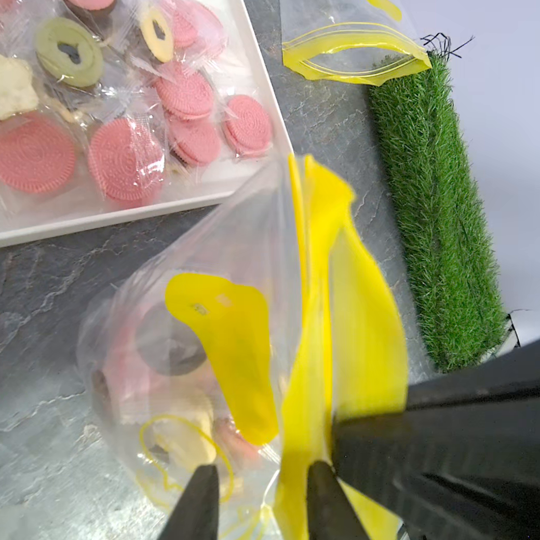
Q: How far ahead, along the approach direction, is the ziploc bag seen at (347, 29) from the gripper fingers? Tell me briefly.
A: 342 mm in the pointing direction.
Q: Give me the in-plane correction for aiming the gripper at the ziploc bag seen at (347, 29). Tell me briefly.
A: Move 88 mm to the right and 143 mm up.
